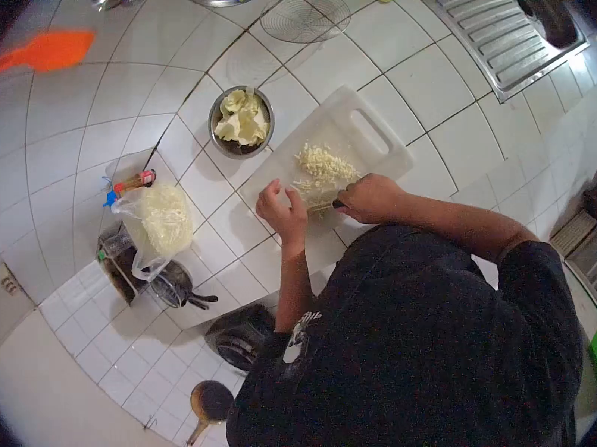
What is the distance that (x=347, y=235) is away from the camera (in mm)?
563

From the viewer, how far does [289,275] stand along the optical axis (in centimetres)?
50.0

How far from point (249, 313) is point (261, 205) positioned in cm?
54.8

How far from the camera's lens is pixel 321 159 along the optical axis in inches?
19.10

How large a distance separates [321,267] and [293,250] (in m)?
0.126

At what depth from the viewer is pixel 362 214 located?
401 millimetres

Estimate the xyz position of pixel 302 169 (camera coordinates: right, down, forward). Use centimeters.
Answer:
(0.8, -12.3, 51.7)

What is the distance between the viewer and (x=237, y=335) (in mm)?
872

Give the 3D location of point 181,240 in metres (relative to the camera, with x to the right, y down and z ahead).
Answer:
(-0.366, 0.051, 0.653)

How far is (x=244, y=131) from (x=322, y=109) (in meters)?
0.177

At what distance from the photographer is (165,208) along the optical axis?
1.934 feet

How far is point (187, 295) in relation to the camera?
0.771 m

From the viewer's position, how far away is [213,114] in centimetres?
46.3

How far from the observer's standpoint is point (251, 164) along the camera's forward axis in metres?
0.556

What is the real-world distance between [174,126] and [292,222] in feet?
1.542

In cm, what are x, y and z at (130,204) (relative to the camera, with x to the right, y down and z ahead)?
(-49.0, -5.9, 53.3)
